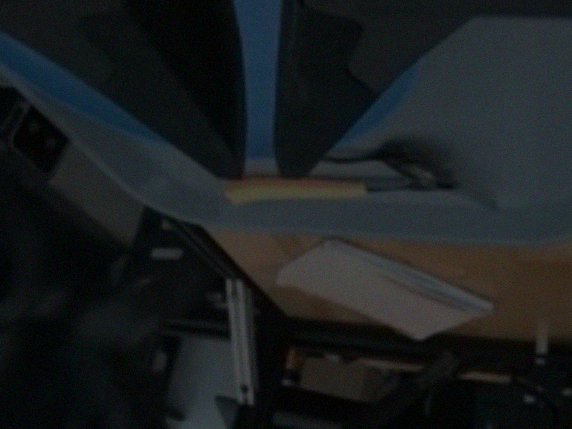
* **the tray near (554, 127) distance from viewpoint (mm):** 399
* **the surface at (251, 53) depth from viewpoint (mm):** 425
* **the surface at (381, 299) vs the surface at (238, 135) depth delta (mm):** 604
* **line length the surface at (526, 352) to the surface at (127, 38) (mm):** 753
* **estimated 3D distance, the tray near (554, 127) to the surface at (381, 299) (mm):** 336
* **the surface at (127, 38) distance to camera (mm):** 64
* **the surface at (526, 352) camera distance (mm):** 740
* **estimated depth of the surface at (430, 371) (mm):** 781
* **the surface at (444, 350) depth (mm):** 784
